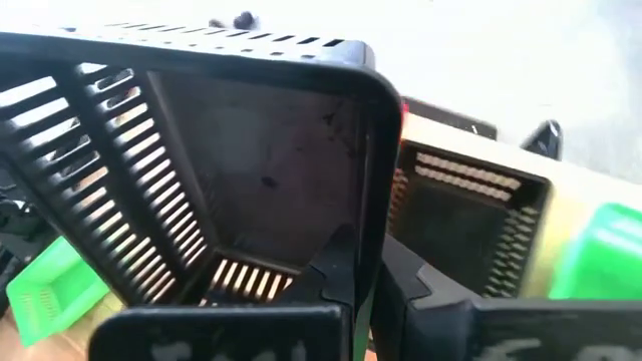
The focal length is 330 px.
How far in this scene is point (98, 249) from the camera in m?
0.14

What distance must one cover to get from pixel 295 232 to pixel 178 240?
0.07 meters

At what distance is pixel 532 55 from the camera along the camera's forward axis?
0.74 m

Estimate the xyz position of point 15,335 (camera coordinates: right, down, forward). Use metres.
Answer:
(-0.539, 0.267, 0.560)

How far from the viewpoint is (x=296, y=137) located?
0.14m

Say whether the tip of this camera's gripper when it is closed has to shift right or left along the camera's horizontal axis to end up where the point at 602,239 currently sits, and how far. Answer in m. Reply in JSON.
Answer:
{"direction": "right", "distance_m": 0.198}

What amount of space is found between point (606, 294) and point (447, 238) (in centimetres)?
11.8

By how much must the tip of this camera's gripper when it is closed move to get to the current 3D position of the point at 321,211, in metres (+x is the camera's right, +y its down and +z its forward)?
(-0.013, -0.004, 0.058)

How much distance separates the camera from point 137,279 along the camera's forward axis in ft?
0.55

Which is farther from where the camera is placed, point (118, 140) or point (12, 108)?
point (118, 140)

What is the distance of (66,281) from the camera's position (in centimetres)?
55.4

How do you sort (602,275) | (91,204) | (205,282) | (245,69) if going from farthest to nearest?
(602,275) > (205,282) > (91,204) > (245,69)

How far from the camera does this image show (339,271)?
0.07m

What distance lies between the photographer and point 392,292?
0.226 feet

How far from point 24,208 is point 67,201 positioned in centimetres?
59.8

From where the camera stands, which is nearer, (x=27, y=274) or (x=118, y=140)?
(x=118, y=140)

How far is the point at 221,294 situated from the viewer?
19.3 centimetres

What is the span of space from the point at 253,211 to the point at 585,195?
26.6cm

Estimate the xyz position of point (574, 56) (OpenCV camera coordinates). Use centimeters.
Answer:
(55.5, -28.0, 71.7)

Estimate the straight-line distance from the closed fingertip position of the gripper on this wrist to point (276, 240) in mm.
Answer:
94

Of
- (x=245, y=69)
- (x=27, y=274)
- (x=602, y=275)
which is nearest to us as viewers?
(x=245, y=69)

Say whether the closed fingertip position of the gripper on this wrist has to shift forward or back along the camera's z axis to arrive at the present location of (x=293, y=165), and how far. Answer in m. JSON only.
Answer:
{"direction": "forward", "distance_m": 0.046}

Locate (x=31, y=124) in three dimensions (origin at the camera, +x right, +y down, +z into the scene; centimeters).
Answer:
(-10.7, -2.1, 11.7)

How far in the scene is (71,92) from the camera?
0.13m

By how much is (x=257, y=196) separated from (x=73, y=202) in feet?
0.26

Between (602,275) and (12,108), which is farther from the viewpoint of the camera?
(602,275)

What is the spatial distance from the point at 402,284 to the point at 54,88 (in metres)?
0.14
